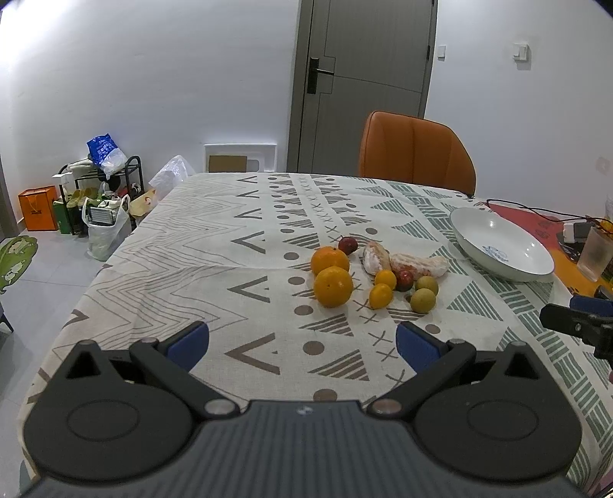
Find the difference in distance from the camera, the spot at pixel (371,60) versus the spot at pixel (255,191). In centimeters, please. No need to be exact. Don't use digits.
ninety-three centimetres
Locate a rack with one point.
(100,191)
